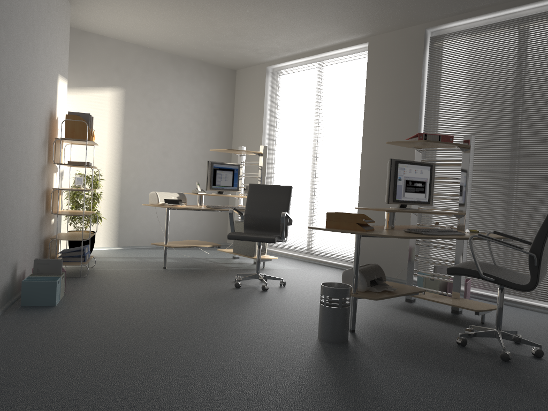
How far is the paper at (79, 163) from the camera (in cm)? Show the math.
Opposite edges: (67, 163), (92, 164)
Actual size ≈ 26.4 cm
Apparent size = √((92 − 67)² + (164 − 163)²) = 25 px
Focal length ≈ 470 px
Depth = focal length × actual size ÷ apparent size = 470 × 26.4 ÷ 25 = 496.3 cm
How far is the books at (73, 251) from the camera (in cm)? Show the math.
Opposite edges: (60, 252), (90, 252)
Actual size ≈ 32.1 cm
Apparent size = 90 − 60 = 30 px
Depth = focal length × actual size ÷ apparent size = 470 × 32.1 ÷ 30 = 502.9 cm
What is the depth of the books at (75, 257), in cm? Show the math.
Opposite edges: (62, 259), (90, 256)
Actual size ≈ 29.5 cm
Apparent size = √((90 − 62)² + (259 − 256)²) = 28 px
Depth = focal length × actual size ÷ apparent size = 470 × 29.5 ÷ 28 = 495.2 cm
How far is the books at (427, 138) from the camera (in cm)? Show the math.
Opposite edges: (406, 138), (453, 142)
Actual size ≈ 41.2 cm
Apparent size = √((453 − 406)² + (142 − 138)²) = 47 px
Depth = focal length × actual size ÷ apparent size = 470 × 41.2 ÷ 47 = 412.0 cm
